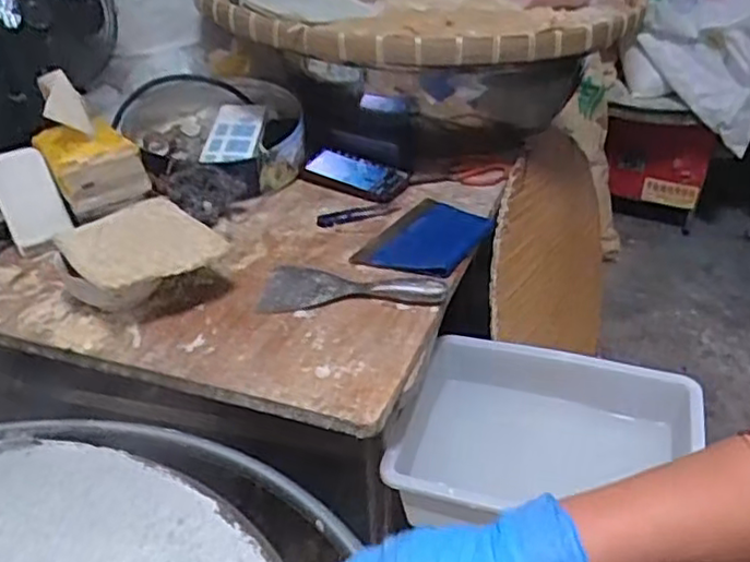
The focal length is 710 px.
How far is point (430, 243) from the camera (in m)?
0.953
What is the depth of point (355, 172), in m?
1.093
